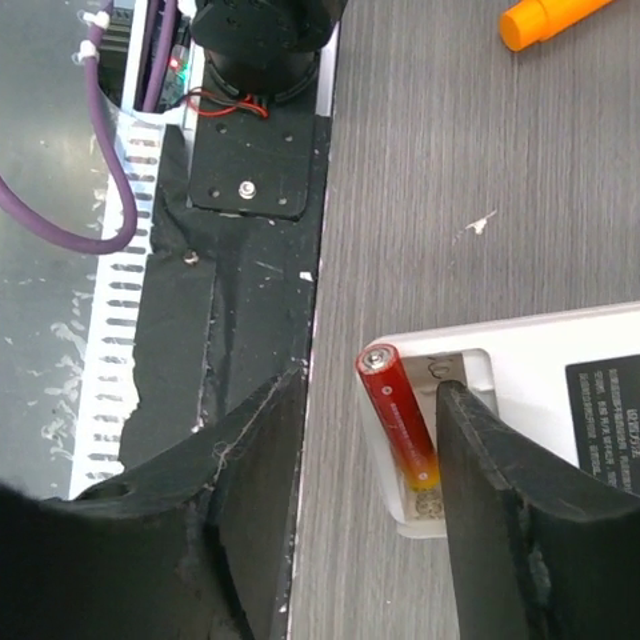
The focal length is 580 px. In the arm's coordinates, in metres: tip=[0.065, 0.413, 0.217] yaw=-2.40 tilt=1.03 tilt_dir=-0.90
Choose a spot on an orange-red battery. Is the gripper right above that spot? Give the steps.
Orange-red battery: pixel (380, 367)
Spot straight below the gripper: (366, 387)
Error right in the picture ≈ 0.001 m
Error up in the picture ≈ 0.003 m
Picture right, in the arm's axes = (cos(yaw), sin(yaw)) = (cos(-2.40), sin(-2.40)) = (-0.737, -0.675)
Picture up, in the arm's axes = (-sin(yaw), cos(yaw)) = (0.675, -0.737)
Move = error right × picture right + error up × picture up = 0.001 × (-0.737, -0.675) + 0.003 × (0.675, -0.737) = (0.001, -0.003) m
Goal = tip + move = (0.065, 0.413) + (0.001, -0.003) = (0.066, 0.410) m
Distance to move = √(0.001² + (-0.003)²) = 0.003 m
Lined up (within 0.02 m)? 0.003 < 0.02, so yes
